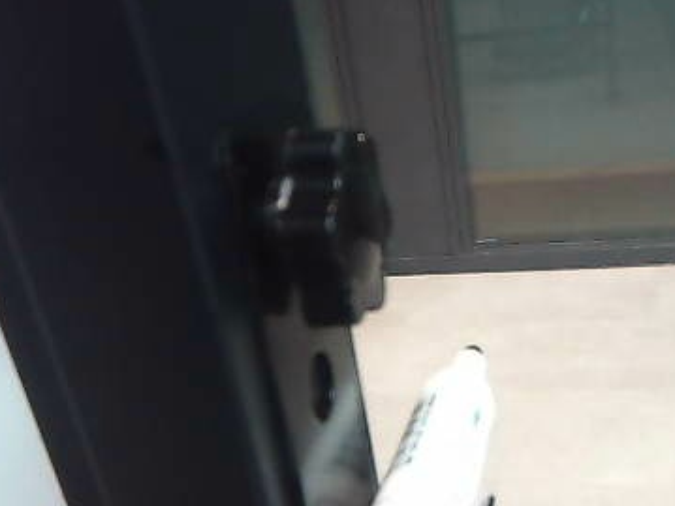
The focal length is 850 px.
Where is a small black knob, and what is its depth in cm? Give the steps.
Location: (326, 209)
Edge pixels: (327, 130), (327, 324)
Apparent size = 324 - 130 = 194 px
Physical size ≈ 2.1 cm
Distance from the camera = focal length × physical size / apparent size = 850 × 2.1 / 194 = 9.2 cm
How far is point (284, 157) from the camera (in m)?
0.09
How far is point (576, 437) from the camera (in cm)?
159.8
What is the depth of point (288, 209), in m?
0.09
